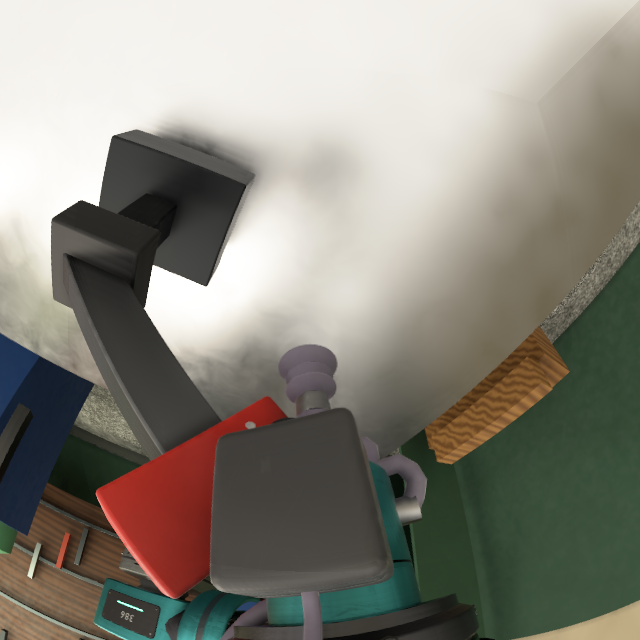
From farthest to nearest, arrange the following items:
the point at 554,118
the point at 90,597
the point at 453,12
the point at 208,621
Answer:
the point at 90,597, the point at 208,621, the point at 554,118, the point at 453,12

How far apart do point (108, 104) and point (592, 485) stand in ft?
6.38

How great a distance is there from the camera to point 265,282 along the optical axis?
0.34m

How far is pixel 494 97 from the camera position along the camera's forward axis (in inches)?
8.19

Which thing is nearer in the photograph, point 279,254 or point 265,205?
point 265,205

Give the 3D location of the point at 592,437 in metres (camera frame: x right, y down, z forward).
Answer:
(1.336, 0.576, 1.096)

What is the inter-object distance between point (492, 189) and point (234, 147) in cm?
24.5

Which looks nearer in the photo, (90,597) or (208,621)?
(208,621)

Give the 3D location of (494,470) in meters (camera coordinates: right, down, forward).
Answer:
(1.046, 0.902, 1.580)

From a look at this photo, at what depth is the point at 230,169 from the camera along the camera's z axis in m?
0.23

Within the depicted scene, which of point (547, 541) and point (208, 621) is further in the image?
point (547, 541)

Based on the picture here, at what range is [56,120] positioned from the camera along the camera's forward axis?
205 millimetres

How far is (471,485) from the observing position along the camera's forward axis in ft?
5.51

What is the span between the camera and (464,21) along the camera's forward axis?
16.6 cm

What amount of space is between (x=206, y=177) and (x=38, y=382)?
1037mm

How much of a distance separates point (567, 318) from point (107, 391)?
2.95m

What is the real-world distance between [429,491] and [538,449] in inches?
25.98

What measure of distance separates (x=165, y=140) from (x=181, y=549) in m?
0.27

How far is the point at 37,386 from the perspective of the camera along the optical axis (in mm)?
742

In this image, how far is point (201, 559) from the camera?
0.07m

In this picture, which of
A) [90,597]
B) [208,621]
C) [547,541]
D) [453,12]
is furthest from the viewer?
[90,597]

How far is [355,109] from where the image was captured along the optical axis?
0.23m

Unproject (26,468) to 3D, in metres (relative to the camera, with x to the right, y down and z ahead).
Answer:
(-1.034, 0.523, 0.703)
